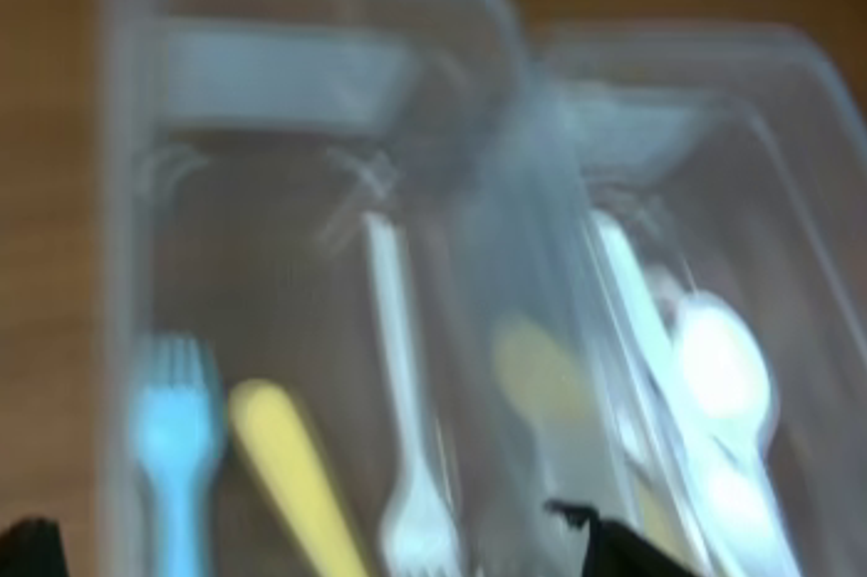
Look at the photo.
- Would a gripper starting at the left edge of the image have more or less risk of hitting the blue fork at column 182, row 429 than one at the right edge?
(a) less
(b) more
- b
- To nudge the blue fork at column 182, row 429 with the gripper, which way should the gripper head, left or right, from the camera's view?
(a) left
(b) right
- a
